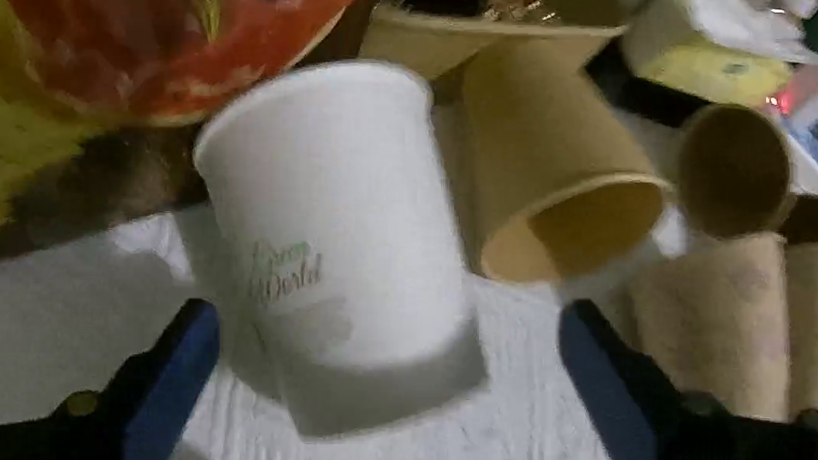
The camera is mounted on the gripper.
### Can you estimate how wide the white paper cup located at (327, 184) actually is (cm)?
5.9 cm

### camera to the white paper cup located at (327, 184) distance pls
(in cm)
11.3 cm

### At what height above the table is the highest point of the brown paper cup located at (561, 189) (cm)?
7.0 cm

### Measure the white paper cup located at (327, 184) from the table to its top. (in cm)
6.9 cm

